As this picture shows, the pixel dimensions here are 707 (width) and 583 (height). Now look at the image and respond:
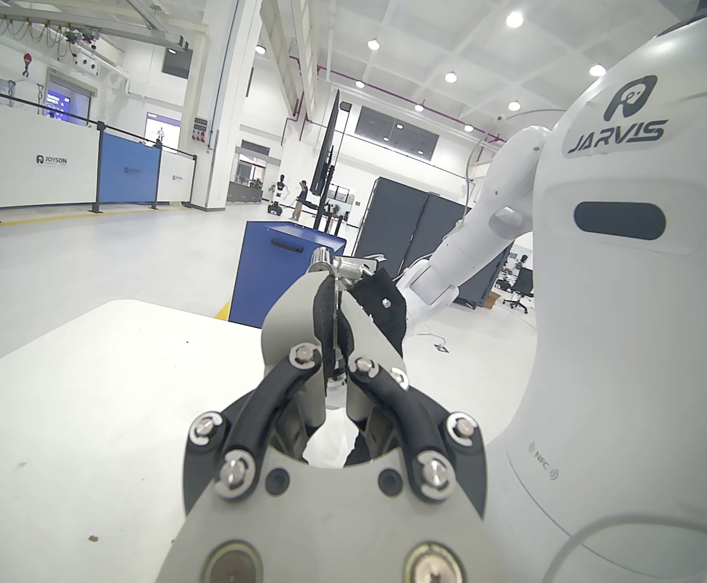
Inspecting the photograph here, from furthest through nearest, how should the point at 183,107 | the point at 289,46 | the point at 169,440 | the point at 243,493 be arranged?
1. the point at 289,46
2. the point at 183,107
3. the point at 169,440
4. the point at 243,493

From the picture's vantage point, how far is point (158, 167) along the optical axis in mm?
4259

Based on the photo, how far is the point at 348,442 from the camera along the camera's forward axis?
46.0cm

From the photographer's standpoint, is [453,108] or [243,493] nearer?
[243,493]

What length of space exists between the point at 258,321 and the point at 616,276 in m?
1.21

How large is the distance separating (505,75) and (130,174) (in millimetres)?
6499

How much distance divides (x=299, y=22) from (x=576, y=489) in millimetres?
6737

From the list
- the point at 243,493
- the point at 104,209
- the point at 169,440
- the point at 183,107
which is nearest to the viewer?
the point at 243,493

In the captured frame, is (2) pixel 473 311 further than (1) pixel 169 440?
Yes

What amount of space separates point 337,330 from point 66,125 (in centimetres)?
444.4

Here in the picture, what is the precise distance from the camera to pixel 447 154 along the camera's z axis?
6429 mm

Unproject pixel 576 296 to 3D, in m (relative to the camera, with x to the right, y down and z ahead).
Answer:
(0.205, 0.000, 0.217)

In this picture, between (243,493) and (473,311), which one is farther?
(473,311)

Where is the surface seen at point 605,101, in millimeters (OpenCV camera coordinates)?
(197, -143, 172)

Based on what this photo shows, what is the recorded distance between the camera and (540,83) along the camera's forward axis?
4.25m

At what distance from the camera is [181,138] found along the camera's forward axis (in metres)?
4.69

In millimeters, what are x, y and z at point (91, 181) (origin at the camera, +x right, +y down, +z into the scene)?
(-3222, -1503, 3244)

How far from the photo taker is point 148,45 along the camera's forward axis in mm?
4733

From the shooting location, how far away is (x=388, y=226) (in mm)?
3911

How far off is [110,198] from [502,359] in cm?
554.6

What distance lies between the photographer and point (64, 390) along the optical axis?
0.38 m

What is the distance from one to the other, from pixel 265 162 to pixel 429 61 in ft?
13.96

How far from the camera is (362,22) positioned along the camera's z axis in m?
4.51
